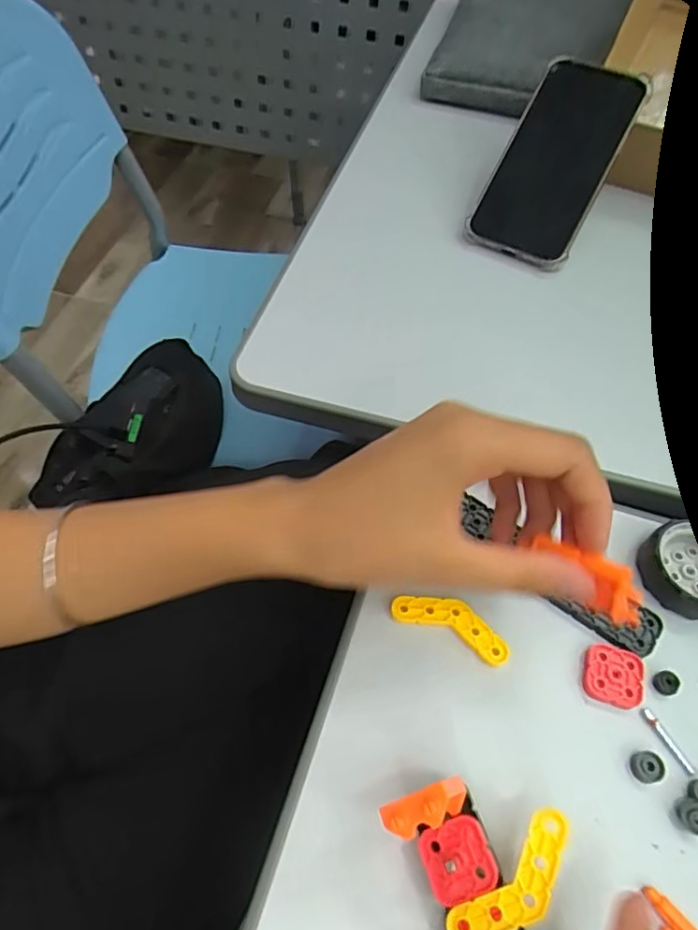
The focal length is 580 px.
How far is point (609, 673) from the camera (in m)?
0.269
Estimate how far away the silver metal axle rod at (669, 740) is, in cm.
25.6
